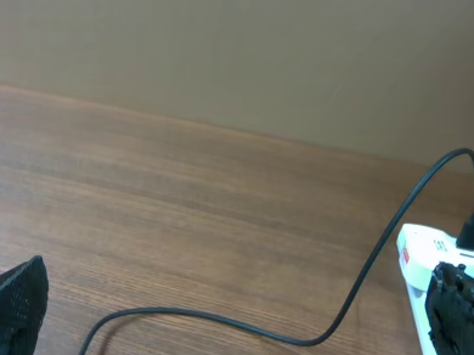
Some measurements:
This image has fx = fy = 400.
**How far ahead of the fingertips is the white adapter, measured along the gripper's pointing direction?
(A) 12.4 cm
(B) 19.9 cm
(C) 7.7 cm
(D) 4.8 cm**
(B)

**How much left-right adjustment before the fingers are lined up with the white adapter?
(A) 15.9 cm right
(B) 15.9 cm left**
(A)

